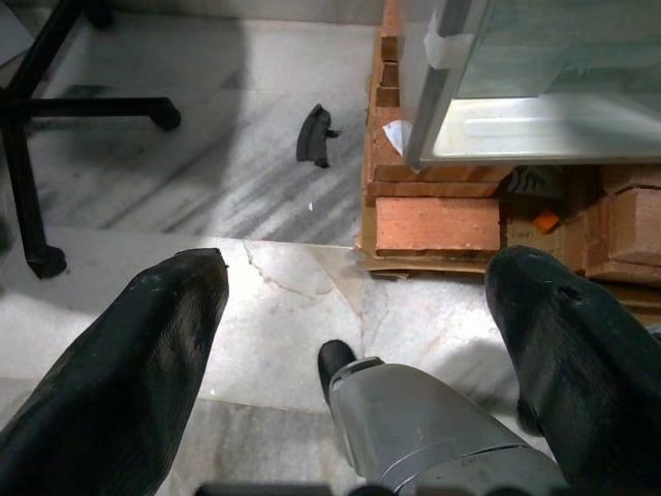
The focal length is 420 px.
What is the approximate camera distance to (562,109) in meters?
0.537

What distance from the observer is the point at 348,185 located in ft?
2.607

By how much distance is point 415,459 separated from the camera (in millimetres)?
171

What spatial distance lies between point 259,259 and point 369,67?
1.484 feet

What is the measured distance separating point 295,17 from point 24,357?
0.833m

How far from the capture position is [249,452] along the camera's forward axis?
67.5 cm

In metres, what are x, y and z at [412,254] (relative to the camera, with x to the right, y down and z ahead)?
(0.131, 0.010, 0.698)

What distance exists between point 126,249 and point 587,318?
83.8 centimetres

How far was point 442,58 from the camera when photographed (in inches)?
13.53

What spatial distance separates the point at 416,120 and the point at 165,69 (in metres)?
0.666

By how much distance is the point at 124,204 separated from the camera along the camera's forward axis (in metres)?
0.813

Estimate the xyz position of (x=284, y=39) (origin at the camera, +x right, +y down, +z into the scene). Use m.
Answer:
(-0.104, -0.442, 0.884)

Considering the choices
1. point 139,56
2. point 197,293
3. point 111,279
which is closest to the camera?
point 197,293

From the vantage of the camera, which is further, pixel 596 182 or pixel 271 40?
pixel 271 40

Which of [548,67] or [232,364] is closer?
[548,67]

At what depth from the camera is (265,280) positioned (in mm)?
755

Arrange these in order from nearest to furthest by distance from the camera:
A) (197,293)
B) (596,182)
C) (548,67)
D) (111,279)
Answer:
1. (197,293)
2. (548,67)
3. (596,182)
4. (111,279)

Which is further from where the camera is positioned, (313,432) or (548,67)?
(313,432)

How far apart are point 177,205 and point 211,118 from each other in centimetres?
19.3

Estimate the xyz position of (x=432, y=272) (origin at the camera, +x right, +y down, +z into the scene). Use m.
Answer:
(0.175, 0.041, 0.745)

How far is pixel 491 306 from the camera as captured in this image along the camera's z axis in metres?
0.100

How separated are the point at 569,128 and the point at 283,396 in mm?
576

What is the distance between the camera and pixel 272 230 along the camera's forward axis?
780mm
